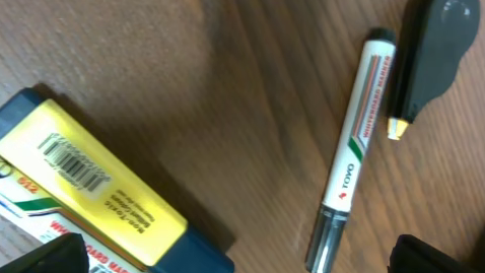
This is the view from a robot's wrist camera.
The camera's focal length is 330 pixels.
Q: Tell me how much farther the gripper must advance to line up with the yellow highlighter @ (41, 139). Tell me briefly.
A: 3.4 cm.
Q: Which way should the end effector shift to line up with the yellow highlighter, left or right? Tell me briefly.
A: The yellow highlighter? left.
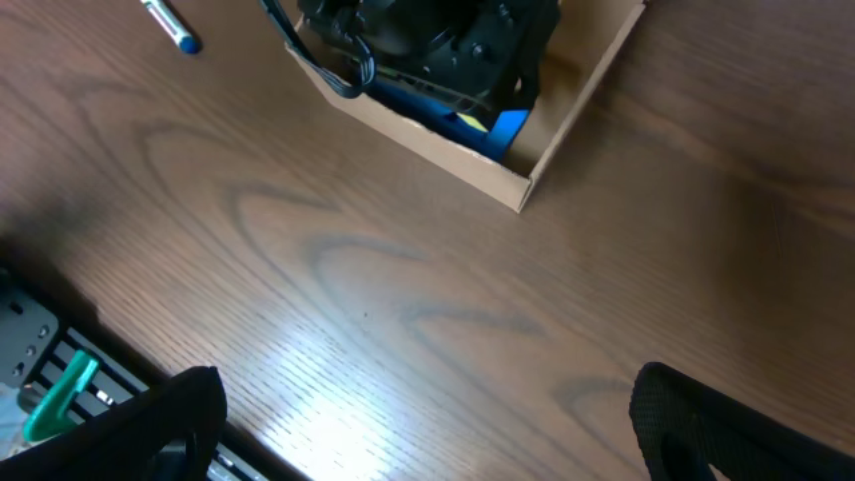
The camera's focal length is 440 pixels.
Q: Tell me how much farther the gripper must advance to line up with the blue cap. Tell me briefly.
A: 37.1 cm.
Q: Which way should the end effector shift to line up with the blue cap, left or right? Tell me briefly.
A: The blue cap? left.
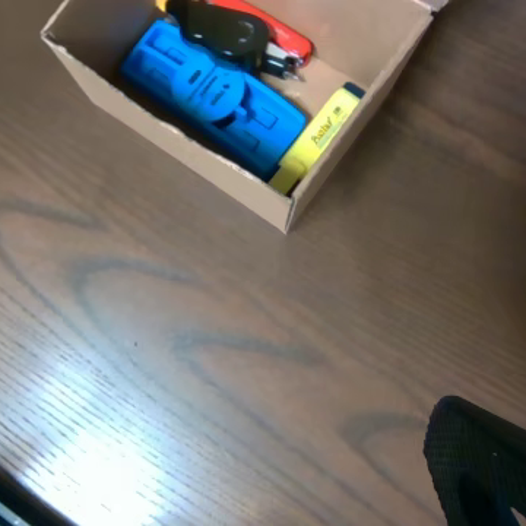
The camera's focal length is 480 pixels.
Q: Tell me how much farther the gripper must advance to line up with the box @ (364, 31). Tell me briefly.
A: 27.9 cm.
Q: Which way should the end effector shift to line up with the box, left or right? Tell me briefly.
A: The box? right.
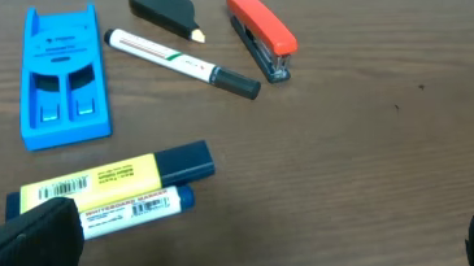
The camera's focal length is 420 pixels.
Q: Tell me how much farther the gripper must advance to line up with the blue case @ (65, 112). Tell me briefly.
A: 16.5 cm.
Q: Which way should the end effector shift to line up with the yellow highlighter, left or right? Tell me briefly.
A: The yellow highlighter? left.
